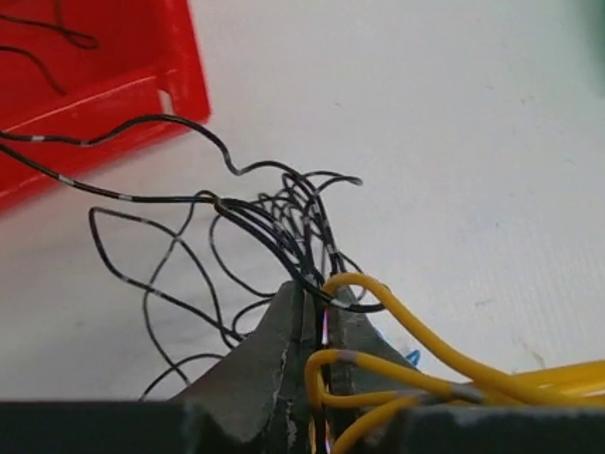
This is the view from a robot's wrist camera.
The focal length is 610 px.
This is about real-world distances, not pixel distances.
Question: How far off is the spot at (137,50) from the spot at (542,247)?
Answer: 20.1cm.

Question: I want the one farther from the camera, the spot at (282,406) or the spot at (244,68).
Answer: The spot at (244,68).

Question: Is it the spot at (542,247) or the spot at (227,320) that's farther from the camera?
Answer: The spot at (542,247).

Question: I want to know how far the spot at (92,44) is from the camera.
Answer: 24.2cm.

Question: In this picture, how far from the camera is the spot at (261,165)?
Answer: 25.9cm.

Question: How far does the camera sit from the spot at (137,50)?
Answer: 22.4cm.

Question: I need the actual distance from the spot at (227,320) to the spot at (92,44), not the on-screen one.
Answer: 12.0cm.

